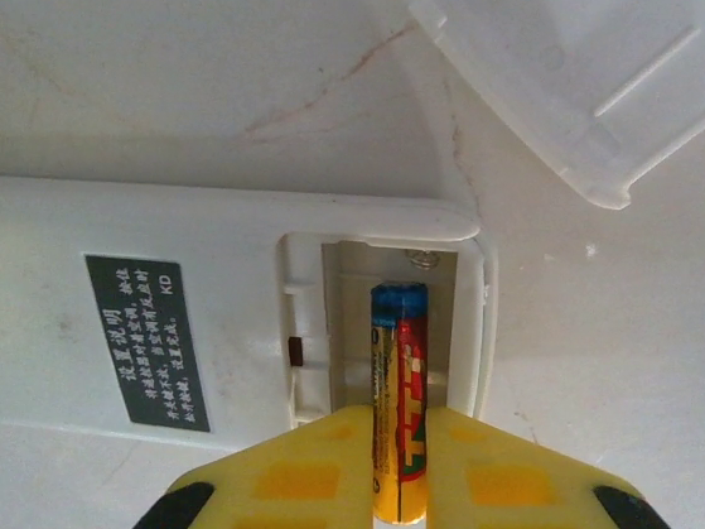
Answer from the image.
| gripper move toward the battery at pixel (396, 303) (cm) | 0.1 to the left, 2.6 up, 0.5 forward |
